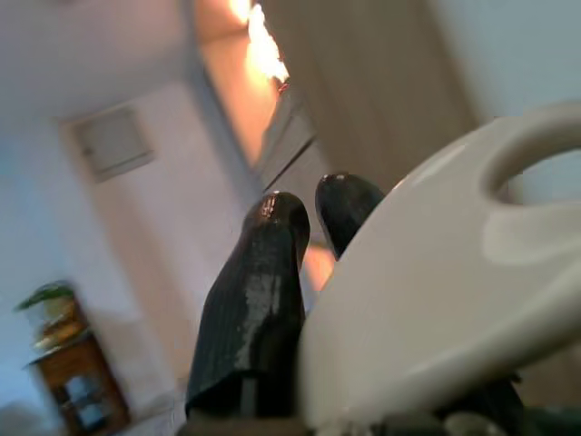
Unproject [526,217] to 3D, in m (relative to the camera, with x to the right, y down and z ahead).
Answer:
(0.043, 0.001, 0.067)

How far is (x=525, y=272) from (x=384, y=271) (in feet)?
0.098

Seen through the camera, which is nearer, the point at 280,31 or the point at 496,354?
the point at 496,354

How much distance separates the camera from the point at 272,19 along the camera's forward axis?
88.0 centimetres

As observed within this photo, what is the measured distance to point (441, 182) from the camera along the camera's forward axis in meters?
0.087

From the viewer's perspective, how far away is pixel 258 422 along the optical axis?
0.085 meters

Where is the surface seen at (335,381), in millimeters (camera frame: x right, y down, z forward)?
(10, 39, 84)

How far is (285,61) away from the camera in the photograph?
873 millimetres

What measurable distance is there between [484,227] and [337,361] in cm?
4.4

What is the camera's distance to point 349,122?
2.889 ft

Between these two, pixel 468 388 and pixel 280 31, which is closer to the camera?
pixel 468 388

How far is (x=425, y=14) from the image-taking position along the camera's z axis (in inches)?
36.09

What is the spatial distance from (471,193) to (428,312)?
0.028m

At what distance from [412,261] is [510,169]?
3.6cm

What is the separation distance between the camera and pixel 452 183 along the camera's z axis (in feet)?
0.277

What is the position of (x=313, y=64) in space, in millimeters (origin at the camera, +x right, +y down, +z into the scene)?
(55, -353, 880)

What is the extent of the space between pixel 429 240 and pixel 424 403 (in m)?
0.032

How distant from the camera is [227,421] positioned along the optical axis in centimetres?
9.2

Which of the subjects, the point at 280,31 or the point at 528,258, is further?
the point at 280,31

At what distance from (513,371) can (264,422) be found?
0.054 m

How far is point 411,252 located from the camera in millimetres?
82
